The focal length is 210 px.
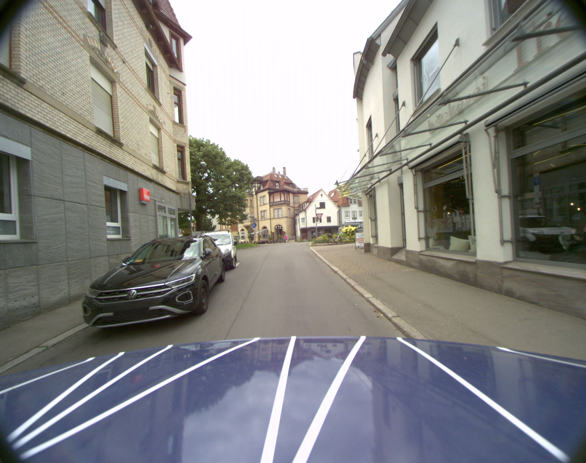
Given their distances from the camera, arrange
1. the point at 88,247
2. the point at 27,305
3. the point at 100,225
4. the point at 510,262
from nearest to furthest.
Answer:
the point at 510,262 < the point at 27,305 < the point at 88,247 < the point at 100,225

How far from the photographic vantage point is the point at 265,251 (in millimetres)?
17975

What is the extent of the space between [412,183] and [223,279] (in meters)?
6.65

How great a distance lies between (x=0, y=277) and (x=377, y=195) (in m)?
10.4

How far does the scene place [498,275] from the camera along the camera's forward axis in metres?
3.69

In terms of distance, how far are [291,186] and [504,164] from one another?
42264 mm

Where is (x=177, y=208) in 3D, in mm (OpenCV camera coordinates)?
(-6541, -1415, 11529)

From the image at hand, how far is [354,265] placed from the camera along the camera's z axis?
8453mm

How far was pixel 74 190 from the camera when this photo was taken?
206 inches

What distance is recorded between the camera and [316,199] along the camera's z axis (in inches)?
1602

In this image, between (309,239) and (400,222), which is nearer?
(400,222)

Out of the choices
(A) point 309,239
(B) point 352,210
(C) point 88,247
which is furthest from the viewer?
(B) point 352,210

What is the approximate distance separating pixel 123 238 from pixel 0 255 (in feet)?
11.5

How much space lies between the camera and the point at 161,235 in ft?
35.4

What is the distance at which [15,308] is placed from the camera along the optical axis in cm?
386

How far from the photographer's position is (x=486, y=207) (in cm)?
389

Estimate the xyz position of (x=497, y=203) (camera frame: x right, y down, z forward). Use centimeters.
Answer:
(365, -54, 370)

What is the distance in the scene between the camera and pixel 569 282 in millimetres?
2863

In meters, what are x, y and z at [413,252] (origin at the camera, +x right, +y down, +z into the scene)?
(3.66, 0.56, 6.30)

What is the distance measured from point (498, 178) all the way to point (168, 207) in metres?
12.1

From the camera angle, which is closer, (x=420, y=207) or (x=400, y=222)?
(x=420, y=207)

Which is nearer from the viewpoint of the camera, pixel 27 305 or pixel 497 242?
pixel 497 242

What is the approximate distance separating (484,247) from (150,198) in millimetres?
11106
